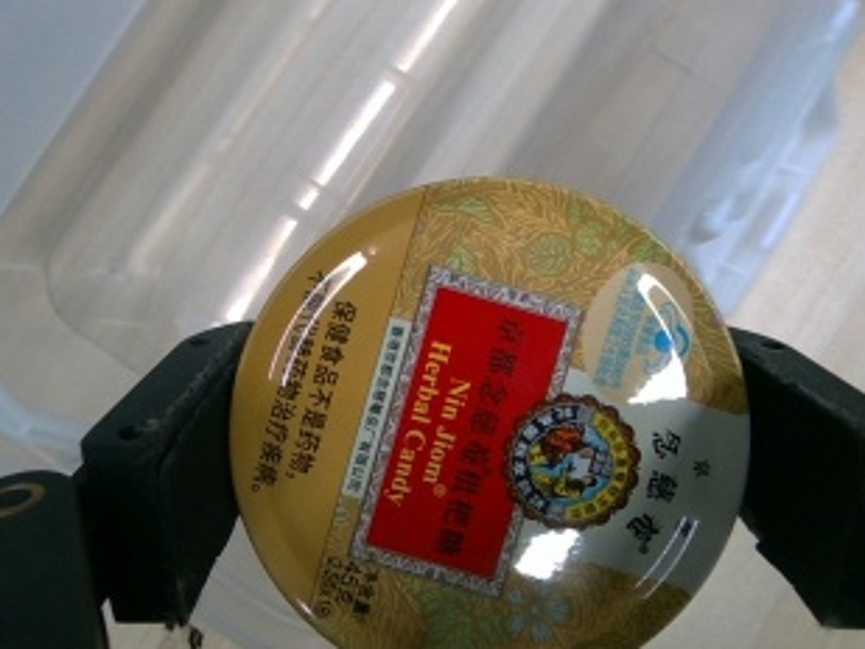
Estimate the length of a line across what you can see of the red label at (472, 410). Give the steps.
True span ≈ 3.4 cm
Edge pixels: (429, 559), (502, 307)
Apparent span = √((502 − 429)² + (559 − 307)²) = 262 px
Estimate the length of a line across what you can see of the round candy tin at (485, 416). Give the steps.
True span ≈ 6.7 cm
Edge pixels: (233, 416), (746, 416)
Apparent span = 746 − 233 = 513 px
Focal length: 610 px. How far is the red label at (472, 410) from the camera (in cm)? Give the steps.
Distance from the camera = focal length × true span / apparent span = 610 × 3.4 / 262 = 7.9 cm
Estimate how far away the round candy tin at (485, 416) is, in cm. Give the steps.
Distance from the camera = focal length × true span / apparent span = 610 × 6.7 / 513 = 8.0 cm
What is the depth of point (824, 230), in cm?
23.0
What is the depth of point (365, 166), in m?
0.236
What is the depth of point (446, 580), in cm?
7.8
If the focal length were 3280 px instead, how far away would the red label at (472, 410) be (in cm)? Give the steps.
Distance from the camera = focal length × true span / apparent span = 3280 × 3.4 / 262 = 42.6 cm
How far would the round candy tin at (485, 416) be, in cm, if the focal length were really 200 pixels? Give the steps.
Distance from the camera = focal length × true span / apparent span = 200 × 6.7 / 513 = 2.6 cm
